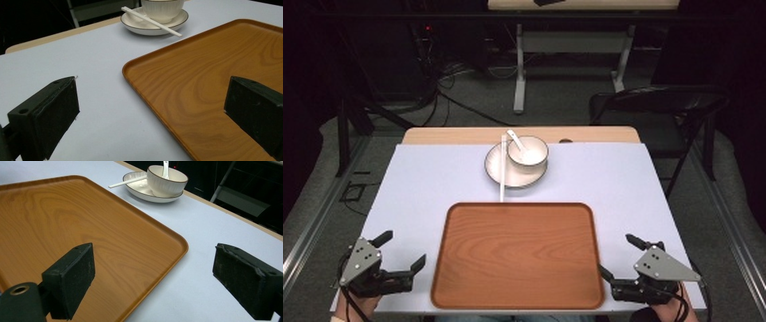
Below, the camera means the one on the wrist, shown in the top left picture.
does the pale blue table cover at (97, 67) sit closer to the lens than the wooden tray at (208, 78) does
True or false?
False.
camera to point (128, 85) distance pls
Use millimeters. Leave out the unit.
259
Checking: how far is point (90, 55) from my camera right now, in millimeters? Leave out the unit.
336
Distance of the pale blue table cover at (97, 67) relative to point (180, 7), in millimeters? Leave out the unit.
260
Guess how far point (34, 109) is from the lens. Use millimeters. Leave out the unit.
60
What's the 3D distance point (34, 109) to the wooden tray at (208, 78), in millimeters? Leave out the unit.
251
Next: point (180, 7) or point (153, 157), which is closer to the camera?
point (153, 157)
